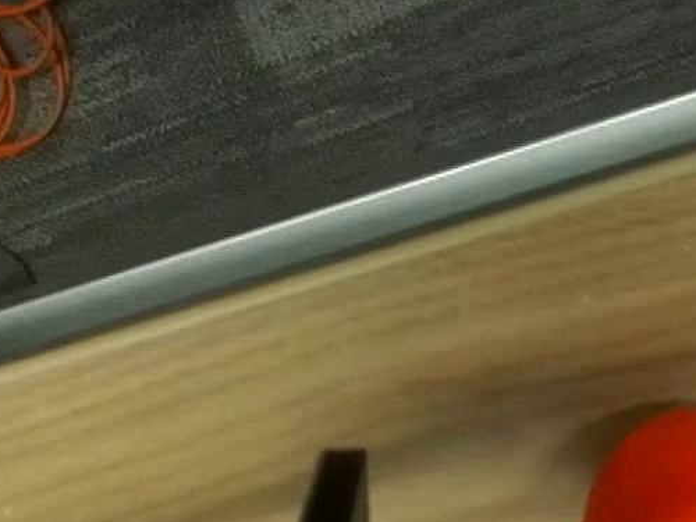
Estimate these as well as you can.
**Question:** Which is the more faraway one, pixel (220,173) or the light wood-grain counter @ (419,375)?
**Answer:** pixel (220,173)

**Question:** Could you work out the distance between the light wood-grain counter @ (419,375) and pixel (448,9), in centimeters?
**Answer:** 115.3

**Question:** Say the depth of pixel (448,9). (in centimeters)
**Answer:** 129.2

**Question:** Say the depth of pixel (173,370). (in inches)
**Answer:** 7.9

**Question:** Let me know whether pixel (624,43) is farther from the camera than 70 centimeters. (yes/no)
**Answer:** yes

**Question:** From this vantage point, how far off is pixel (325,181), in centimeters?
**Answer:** 138.6

